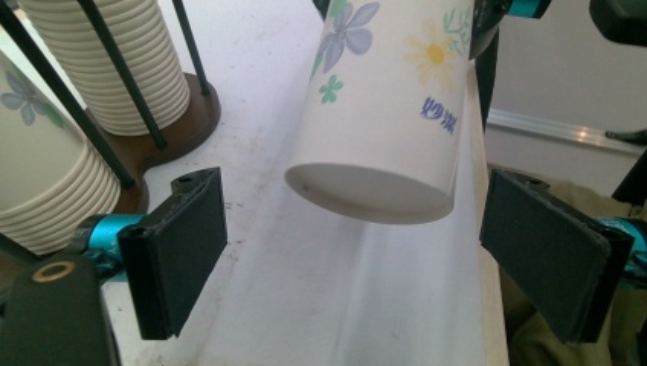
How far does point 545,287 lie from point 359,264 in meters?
0.134

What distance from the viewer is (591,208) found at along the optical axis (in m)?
0.313

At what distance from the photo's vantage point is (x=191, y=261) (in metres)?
0.081

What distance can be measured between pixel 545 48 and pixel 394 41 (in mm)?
1397

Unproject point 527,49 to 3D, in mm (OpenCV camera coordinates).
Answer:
(737, -484, 1190)

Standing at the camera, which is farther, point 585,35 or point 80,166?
point 585,35

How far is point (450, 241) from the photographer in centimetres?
20.5

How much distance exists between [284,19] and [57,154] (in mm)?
295

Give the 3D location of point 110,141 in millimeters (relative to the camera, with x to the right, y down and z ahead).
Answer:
(-157, -31, 242)

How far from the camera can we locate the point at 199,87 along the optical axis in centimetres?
28.3

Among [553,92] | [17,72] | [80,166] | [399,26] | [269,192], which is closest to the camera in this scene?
[399,26]

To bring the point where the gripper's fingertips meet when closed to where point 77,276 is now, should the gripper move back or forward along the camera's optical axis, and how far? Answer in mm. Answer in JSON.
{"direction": "back", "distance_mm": 52}

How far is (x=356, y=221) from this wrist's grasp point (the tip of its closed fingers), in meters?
0.102

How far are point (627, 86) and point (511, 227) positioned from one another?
1417 mm

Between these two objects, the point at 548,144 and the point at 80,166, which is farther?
the point at 548,144

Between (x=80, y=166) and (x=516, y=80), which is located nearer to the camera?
(x=80, y=166)

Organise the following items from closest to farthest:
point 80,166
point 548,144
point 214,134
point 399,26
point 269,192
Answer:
point 399,26, point 80,166, point 269,192, point 214,134, point 548,144

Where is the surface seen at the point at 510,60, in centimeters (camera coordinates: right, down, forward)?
(67.0, -44.1, 118.0)

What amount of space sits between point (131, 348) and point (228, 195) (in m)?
0.101

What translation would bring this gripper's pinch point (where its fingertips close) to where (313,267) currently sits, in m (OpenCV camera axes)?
(-0.016, 0.042, 0.081)

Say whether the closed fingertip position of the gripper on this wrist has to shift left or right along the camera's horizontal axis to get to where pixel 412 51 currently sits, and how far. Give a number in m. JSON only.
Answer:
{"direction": "right", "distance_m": 0.020}

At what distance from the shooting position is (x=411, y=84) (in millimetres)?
108

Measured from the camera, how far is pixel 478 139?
260 mm

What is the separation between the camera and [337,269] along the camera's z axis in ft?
0.634

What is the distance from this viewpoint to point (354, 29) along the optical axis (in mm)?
115

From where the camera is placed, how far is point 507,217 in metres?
0.078

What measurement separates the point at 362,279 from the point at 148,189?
0.158 meters
